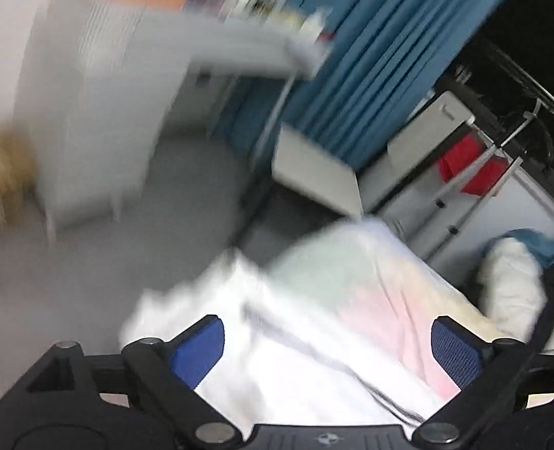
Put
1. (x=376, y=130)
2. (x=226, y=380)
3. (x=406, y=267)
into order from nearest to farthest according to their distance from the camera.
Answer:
1. (x=226, y=380)
2. (x=406, y=267)
3. (x=376, y=130)

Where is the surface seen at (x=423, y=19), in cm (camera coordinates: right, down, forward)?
(68.2, -101.4, 160.6)

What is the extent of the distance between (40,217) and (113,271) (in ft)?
1.142

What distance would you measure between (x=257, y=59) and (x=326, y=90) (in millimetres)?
682

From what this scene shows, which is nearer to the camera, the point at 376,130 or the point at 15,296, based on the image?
the point at 15,296

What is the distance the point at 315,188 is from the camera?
58.53 inches

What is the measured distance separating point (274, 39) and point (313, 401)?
1.347 m

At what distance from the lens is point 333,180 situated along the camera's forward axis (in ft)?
5.322

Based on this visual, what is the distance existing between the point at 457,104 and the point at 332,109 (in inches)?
30.69

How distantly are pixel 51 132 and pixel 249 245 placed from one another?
95.9cm

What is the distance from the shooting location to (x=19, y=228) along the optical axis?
1.131m

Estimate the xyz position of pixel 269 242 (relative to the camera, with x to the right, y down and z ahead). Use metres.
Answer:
(-0.034, 0.081, 1.757)

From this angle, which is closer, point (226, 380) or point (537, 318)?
point (226, 380)

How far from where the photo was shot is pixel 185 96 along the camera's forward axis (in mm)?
1921

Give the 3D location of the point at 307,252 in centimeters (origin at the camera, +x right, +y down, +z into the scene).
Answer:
(5.2, 4.8, 66.9)

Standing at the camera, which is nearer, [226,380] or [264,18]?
[226,380]

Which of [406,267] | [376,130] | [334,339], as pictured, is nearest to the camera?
[334,339]

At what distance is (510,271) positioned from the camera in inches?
51.82

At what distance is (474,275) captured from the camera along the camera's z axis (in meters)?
1.579

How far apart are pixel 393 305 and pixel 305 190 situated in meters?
0.824

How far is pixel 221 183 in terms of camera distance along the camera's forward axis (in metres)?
1.976

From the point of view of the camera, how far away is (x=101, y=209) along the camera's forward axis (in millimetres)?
1423

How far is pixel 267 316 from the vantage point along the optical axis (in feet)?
1.507
